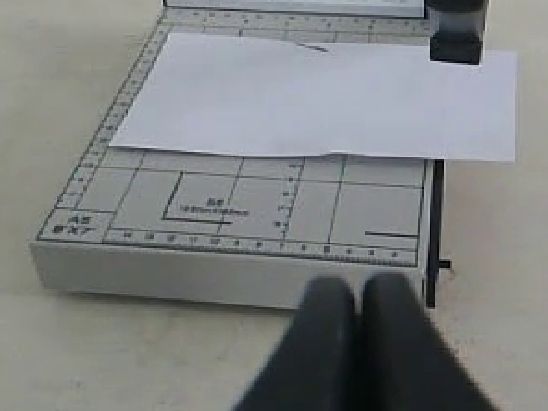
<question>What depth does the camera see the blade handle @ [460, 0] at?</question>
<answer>0.331 m</answer>
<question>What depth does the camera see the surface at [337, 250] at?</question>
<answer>0.403 m</answer>
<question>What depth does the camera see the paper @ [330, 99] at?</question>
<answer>0.482 m</answer>
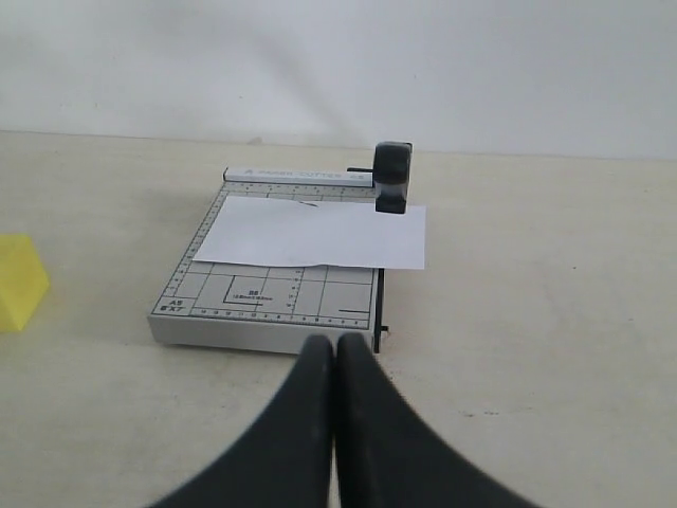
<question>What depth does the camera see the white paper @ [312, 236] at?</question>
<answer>0.483 m</answer>
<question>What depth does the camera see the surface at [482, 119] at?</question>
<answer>0.646 m</answer>
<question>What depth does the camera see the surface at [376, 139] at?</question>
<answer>0.684 m</answer>
